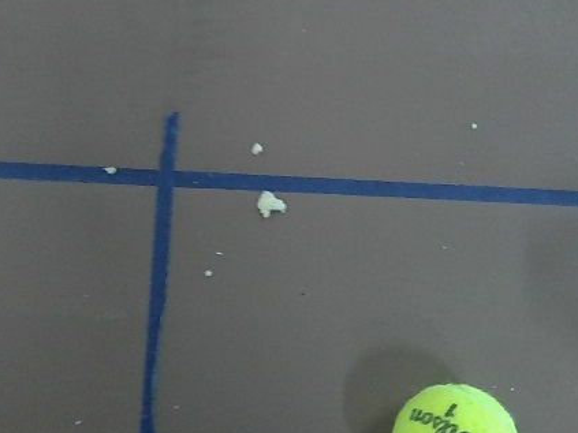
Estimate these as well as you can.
The camera's distance to the spot at pixel (172,174) comes out to 37.1 cm.
Between the spot at pixel (487,48) and the spot at pixel (172,174), the distance is 20.8 cm.
The picture puts the spot at pixel (304,238) at a depth of 37.6 cm.
The spot at pixel (450,21) appears at a camera distance of 39.4 cm.
Measured from the camera, the spot at pixel (487,48) is 39.5 cm away.
Measured point to point, the spot at pixel (118,415) and the spot at pixel (450,21) are 30.7 cm apart.
The camera is separated from the spot at pixel (454,376) by 37.8 cm.
The range from the camera to the spot at pixel (118,415) is 35.6 cm.
